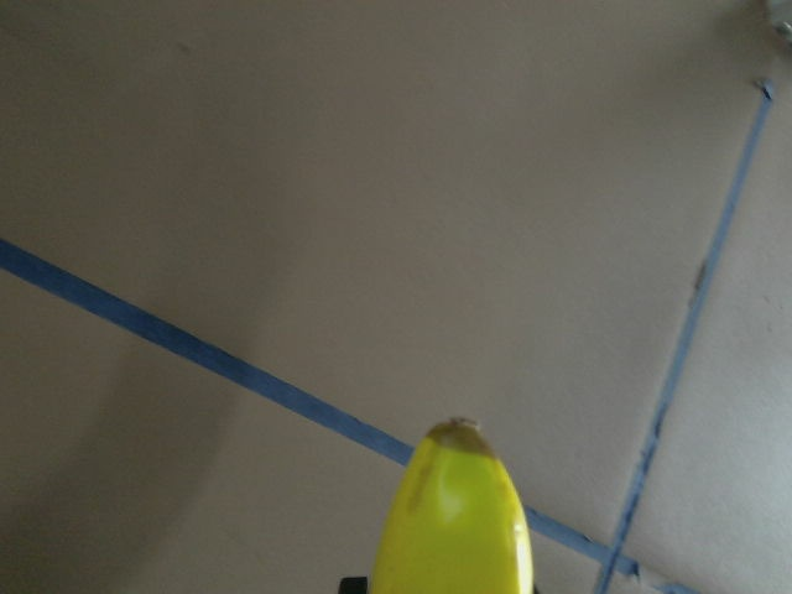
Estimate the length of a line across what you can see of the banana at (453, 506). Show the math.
Real size ~ 3.1 cm
Edges: (391, 506), (521, 506)
Size in pixels = 521 - 391 = 130 px
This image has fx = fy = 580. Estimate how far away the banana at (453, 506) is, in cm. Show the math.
Depth = focal length * real size / size in pixels = 580 * 3.1 / 130 = 13.8 cm
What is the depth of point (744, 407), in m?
0.392
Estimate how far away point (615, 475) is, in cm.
34.3
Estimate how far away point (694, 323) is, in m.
0.373
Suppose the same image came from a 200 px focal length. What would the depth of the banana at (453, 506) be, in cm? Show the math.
Depth = focal length * real size / size in pixels = 200 * 3.1 / 130 = 4.8 cm
